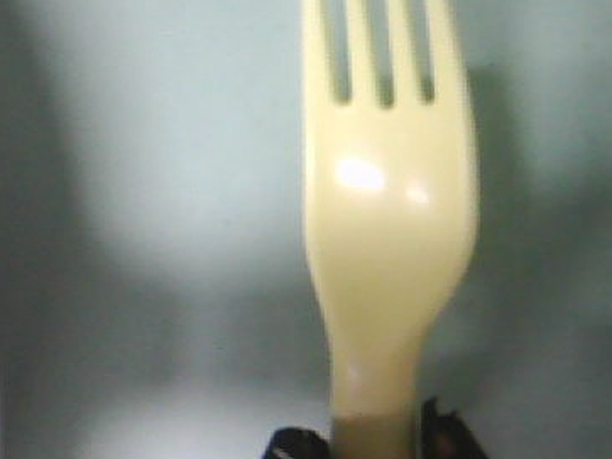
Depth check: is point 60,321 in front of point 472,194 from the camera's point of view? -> no
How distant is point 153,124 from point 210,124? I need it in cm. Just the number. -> 0.9
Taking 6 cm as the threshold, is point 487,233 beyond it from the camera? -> yes
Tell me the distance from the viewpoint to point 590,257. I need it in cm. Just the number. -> 12.2
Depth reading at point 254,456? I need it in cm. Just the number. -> 13.7
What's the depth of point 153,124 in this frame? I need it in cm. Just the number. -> 12.9
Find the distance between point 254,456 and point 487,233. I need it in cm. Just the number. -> 5.3
